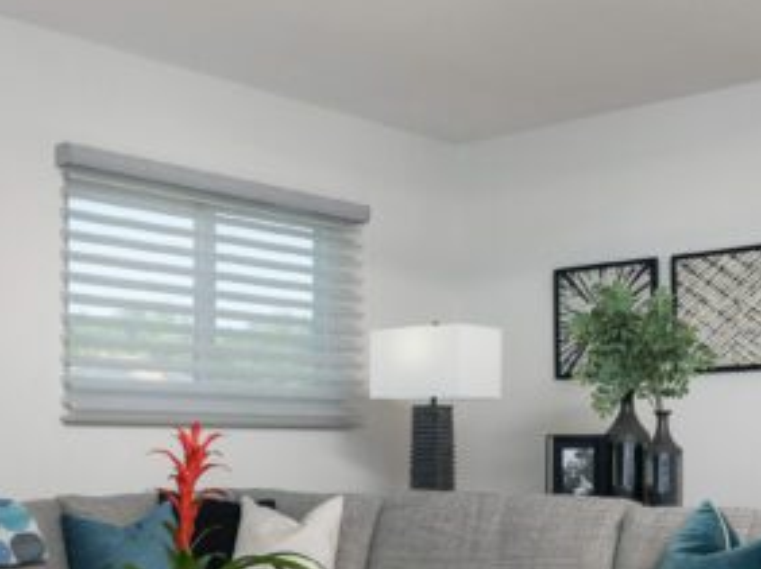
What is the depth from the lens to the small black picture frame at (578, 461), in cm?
458.2
